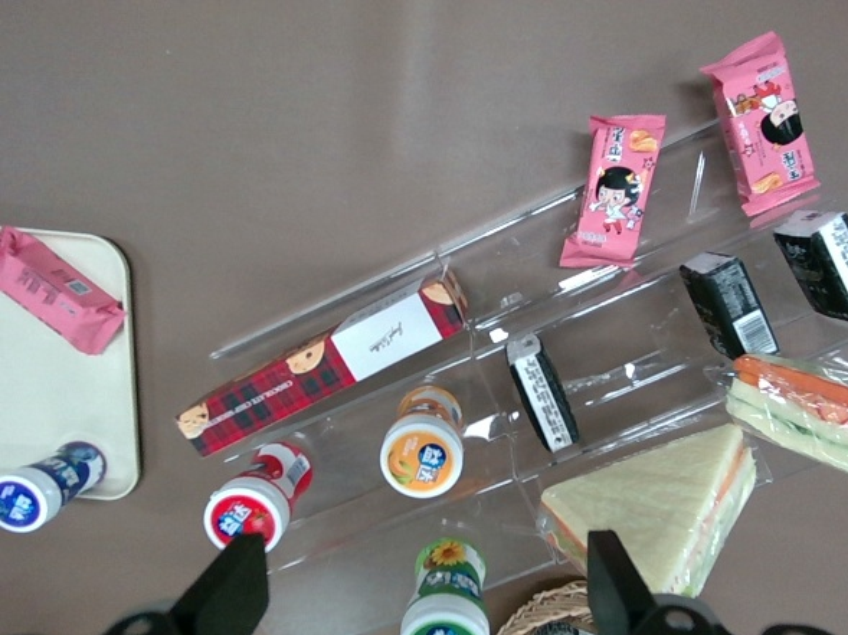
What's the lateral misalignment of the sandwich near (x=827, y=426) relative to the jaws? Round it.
22 centimetres right

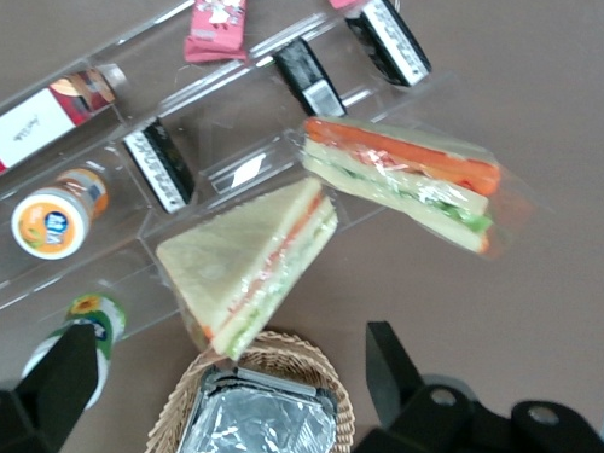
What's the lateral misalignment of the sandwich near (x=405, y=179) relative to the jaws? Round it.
10 centimetres right

